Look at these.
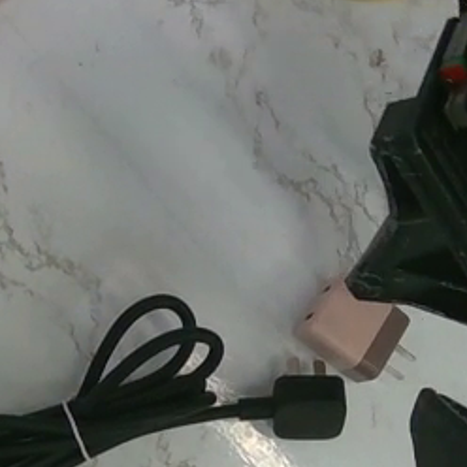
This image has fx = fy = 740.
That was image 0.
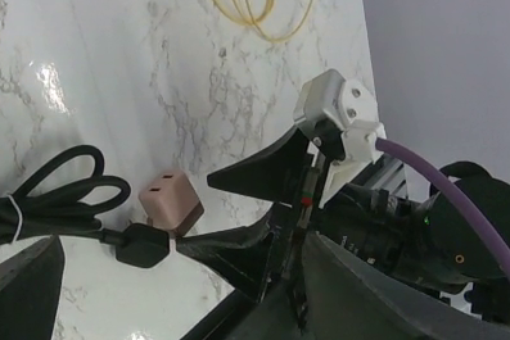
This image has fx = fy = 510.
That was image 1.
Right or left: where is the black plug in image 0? right
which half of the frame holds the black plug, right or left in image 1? left
